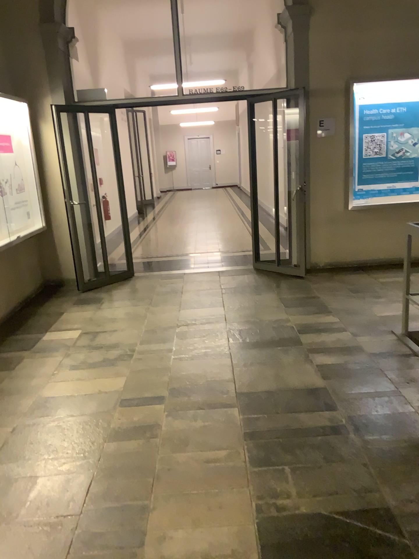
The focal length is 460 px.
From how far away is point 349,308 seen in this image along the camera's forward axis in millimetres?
4449

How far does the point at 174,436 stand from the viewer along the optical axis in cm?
258

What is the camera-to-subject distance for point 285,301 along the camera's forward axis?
4.73 metres

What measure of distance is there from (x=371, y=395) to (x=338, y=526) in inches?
43.9

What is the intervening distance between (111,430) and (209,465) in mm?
675

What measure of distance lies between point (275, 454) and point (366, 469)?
0.44 meters

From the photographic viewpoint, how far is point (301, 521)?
193cm

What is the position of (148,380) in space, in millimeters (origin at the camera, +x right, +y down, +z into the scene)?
(-423, 748, 3262)

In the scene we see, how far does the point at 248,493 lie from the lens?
6.92ft

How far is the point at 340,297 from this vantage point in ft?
15.6

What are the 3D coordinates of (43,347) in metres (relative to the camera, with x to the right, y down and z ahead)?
(-1.41, 0.63, 3.98)

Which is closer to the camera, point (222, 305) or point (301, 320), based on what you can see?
point (301, 320)

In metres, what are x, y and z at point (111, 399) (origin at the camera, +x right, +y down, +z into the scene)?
(-0.63, 0.82, 3.03)

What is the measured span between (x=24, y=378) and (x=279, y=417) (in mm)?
1915

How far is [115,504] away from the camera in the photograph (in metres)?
2.09

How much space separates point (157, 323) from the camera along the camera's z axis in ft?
14.4

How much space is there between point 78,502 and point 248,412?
1.08 m

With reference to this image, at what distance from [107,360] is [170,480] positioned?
1.57 m

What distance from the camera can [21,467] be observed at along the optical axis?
94.8 inches
